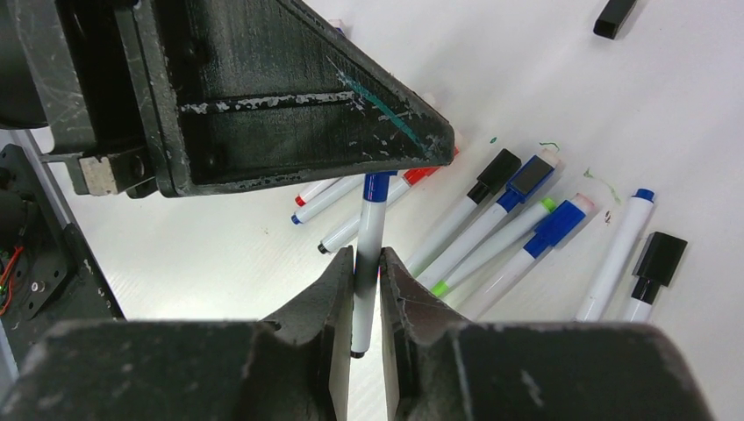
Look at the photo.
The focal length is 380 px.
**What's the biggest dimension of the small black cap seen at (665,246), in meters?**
approx. 0.023 m

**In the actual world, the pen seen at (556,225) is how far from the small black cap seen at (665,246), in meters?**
approx. 0.047 m

